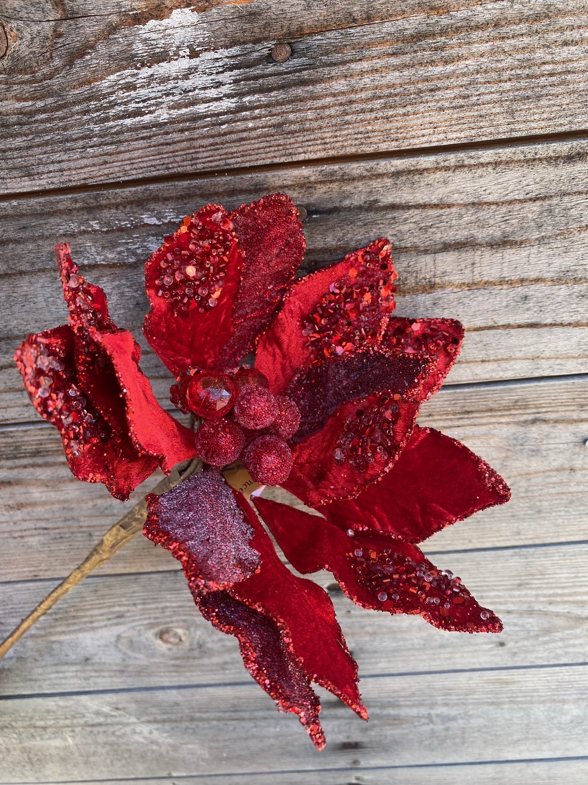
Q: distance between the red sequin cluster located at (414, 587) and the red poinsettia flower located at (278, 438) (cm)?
Approx. 9.4 cm.
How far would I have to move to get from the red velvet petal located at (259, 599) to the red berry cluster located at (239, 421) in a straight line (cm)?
Approx. 7.8 cm.
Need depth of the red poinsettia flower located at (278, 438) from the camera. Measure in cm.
Approx. 32.6 cm.
